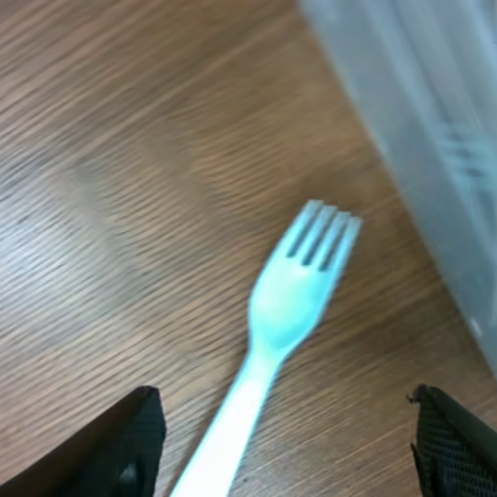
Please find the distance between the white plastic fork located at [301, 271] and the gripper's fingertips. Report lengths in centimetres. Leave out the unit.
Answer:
7.0
